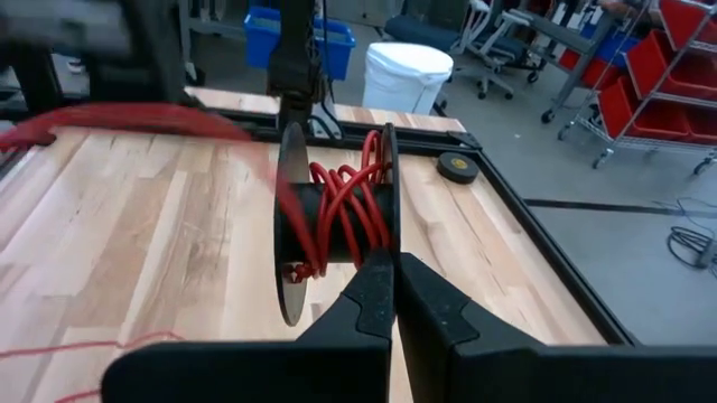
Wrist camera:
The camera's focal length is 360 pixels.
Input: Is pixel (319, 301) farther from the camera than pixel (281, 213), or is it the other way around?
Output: pixel (319, 301)
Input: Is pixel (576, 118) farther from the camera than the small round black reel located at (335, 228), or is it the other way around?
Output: pixel (576, 118)
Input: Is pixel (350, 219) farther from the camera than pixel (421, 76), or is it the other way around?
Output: pixel (421, 76)
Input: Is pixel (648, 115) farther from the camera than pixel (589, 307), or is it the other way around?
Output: pixel (648, 115)
